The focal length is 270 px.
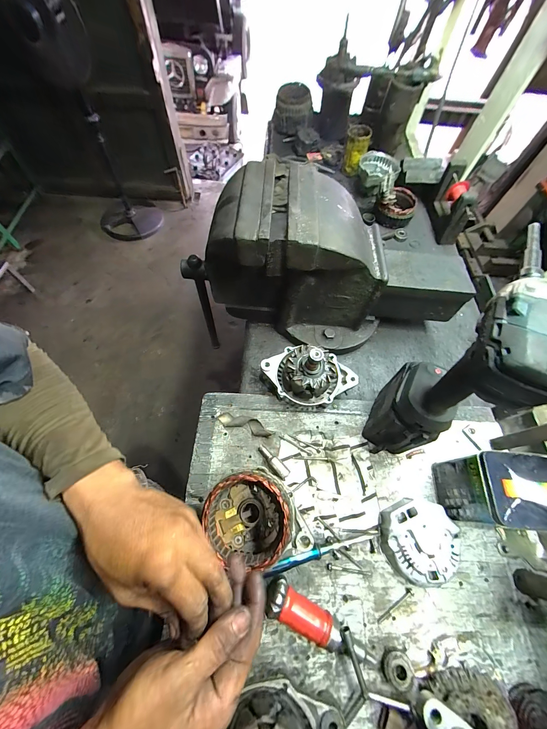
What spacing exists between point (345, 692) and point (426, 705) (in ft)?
0.319

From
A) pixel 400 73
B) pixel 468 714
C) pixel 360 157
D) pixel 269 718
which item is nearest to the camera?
pixel 269 718

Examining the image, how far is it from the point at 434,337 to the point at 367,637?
0.603 m

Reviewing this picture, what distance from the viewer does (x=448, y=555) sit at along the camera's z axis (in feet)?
1.312

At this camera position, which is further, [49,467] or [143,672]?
[49,467]

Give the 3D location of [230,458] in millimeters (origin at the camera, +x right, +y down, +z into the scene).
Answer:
(-75, 166, 475)

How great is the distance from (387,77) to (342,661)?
4.419 ft

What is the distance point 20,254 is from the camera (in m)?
1.827

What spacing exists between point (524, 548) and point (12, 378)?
2.416 ft

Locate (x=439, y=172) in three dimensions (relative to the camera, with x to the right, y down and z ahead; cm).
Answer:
(50.2, -58.1, 81.7)

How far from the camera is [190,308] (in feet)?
5.449

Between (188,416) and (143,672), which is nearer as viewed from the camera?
(143,672)

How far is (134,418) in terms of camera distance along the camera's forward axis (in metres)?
1.379

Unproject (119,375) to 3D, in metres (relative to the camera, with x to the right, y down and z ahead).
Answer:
(-0.852, 0.062, 1.491)

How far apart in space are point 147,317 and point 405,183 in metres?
1.518

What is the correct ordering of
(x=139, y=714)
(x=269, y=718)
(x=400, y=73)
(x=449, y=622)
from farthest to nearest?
1. (x=400, y=73)
2. (x=449, y=622)
3. (x=269, y=718)
4. (x=139, y=714)

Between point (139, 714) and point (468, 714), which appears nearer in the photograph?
point (139, 714)

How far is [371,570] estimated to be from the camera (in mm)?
413

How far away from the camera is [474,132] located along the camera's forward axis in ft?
3.090

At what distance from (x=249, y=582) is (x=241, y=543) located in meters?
0.134

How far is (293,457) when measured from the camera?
0.476 m

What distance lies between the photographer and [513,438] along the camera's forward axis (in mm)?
459

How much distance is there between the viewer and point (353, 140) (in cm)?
85.9
